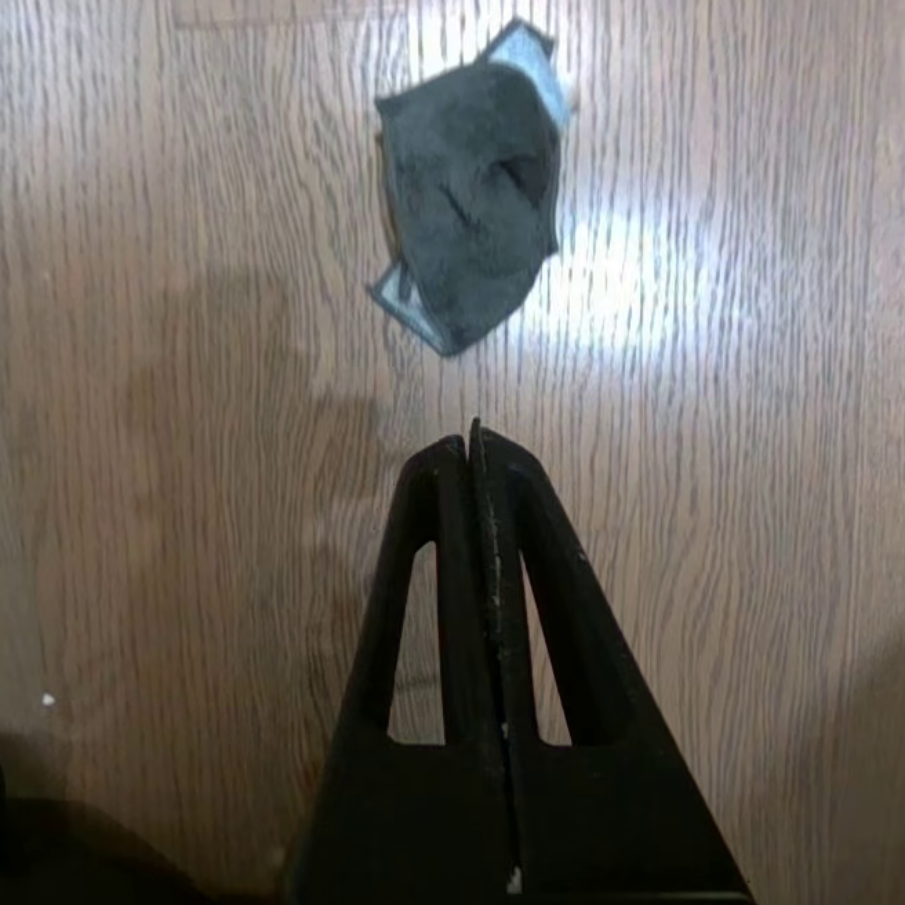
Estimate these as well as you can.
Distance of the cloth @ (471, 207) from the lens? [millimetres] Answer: Its depth is about 439 millimetres.
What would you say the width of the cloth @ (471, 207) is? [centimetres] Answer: roughly 9.7 centimetres
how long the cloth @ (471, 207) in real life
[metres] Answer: Approximately 0.151 metres.
